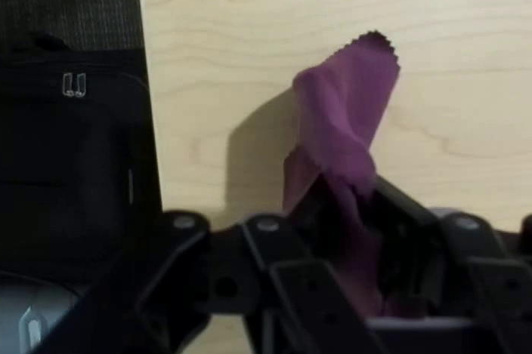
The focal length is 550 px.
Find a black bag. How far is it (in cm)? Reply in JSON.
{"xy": [20, 173], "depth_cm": 82.9}
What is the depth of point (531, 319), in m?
0.088
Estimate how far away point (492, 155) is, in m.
0.258
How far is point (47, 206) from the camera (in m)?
0.832
